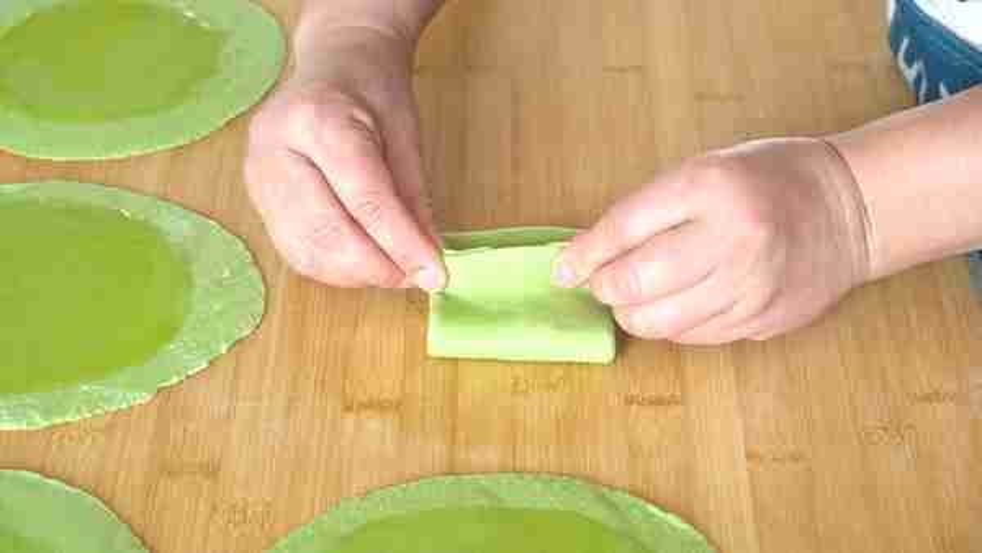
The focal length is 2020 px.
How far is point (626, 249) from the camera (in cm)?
80.4
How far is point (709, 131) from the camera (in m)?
0.933
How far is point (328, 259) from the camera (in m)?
0.835
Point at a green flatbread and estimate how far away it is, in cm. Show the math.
Location: (514, 301)
Opposite edges: (449, 282), (616, 337)
Size in pixels = sqrt((616 - 449)^2 + (337 - 282)^2) = 176 px
Physical size: about 7.2 cm
Distance = focal length * physical size / size in pixels = 2020 * 7.2 / 176 = 82.6 cm
